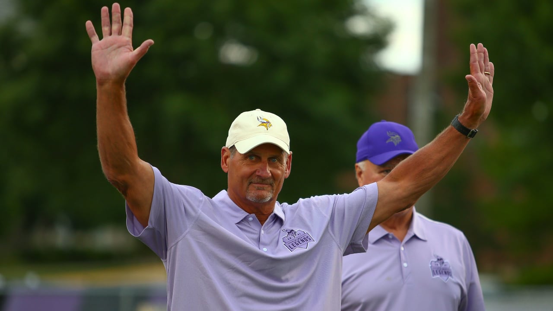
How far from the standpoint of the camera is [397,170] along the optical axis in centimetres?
670

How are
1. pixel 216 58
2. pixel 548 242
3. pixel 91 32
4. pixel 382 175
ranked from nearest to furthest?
pixel 91 32 → pixel 382 175 → pixel 216 58 → pixel 548 242

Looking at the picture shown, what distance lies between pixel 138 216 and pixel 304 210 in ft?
3.63

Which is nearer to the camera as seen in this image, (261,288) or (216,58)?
(261,288)

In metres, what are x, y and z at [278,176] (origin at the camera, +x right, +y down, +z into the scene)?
(0.01, 0.10, 6.45)

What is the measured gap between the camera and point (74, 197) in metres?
39.9

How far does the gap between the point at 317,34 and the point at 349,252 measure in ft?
95.5

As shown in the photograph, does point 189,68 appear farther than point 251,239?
Yes

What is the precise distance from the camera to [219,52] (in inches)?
1390

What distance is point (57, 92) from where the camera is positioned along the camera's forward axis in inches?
1428

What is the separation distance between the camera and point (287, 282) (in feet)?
20.1

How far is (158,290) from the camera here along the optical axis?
20797 mm

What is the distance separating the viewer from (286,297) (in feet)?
19.8

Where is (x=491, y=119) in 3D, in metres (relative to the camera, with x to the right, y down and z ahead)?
(5.57, -0.94, 35.97)

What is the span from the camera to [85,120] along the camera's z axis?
37750 millimetres

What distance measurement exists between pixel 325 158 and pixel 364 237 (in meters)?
32.5

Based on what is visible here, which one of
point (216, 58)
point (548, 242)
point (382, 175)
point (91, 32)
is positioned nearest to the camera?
point (91, 32)

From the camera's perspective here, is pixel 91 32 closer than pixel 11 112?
Yes

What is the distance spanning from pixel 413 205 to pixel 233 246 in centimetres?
128

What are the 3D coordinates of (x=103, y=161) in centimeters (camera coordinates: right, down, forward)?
(-71, 3, 570)

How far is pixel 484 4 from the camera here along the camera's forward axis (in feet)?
96.9

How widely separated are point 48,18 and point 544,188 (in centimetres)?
1341

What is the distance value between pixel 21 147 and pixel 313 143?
807 centimetres
